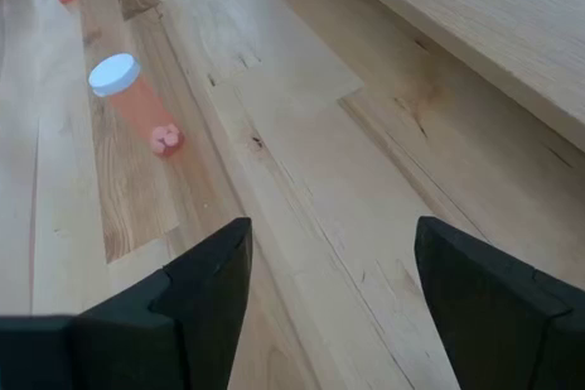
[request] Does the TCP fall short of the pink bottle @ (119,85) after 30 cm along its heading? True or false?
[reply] False
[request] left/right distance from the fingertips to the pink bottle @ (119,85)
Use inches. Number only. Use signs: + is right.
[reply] -4.2
